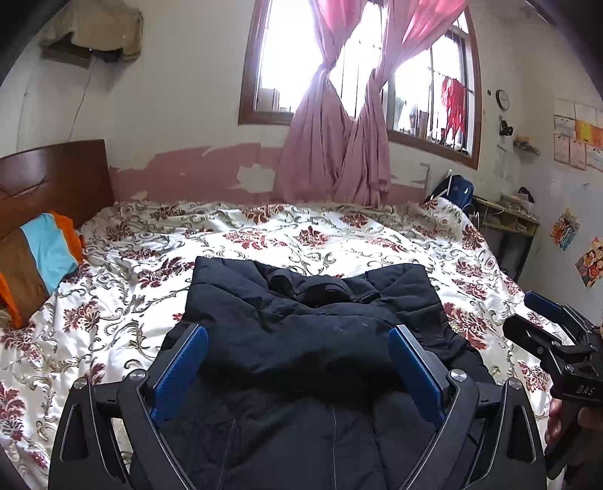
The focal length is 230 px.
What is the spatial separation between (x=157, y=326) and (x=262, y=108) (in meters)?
1.248

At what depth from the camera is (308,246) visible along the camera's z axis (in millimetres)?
848

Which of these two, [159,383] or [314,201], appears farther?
[314,201]

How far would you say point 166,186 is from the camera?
1.175 metres

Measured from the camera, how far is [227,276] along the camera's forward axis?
38.8 centimetres

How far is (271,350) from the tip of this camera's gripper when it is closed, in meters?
0.182

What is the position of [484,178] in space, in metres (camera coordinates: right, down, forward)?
(1.580, -0.713, 1.396)

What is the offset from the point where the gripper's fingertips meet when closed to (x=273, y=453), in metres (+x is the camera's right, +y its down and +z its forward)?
(-0.025, 0.164, 0.052)

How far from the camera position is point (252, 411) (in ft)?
0.751

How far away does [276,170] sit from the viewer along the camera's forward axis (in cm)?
124.0

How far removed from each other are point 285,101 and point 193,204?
2.545 feet

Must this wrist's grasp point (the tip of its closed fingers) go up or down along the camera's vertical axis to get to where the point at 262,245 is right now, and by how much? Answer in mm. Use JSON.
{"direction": "up", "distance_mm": 85}

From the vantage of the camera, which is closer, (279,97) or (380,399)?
(380,399)

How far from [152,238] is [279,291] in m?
0.708

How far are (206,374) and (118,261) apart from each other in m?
0.660

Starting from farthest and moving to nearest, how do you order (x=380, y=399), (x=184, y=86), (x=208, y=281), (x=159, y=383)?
(x=184, y=86) > (x=208, y=281) > (x=380, y=399) > (x=159, y=383)

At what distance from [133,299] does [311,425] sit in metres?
0.441

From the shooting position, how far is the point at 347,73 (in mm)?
1031

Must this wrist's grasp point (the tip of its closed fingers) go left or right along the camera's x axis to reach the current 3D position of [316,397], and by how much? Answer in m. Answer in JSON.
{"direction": "right", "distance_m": 0.024}

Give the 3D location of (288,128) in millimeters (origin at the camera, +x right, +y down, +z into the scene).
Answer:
(-50, -742, 1139)

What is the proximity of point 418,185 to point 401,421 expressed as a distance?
1.524 m

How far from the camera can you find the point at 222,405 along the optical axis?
0.744 feet

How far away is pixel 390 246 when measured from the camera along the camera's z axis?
0.673 m

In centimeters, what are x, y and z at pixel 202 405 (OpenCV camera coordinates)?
(-11.0, 16.6, 21.8)

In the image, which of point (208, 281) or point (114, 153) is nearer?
point (208, 281)

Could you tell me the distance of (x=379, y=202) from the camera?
4.373 ft

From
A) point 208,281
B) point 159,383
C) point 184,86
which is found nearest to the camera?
point 159,383
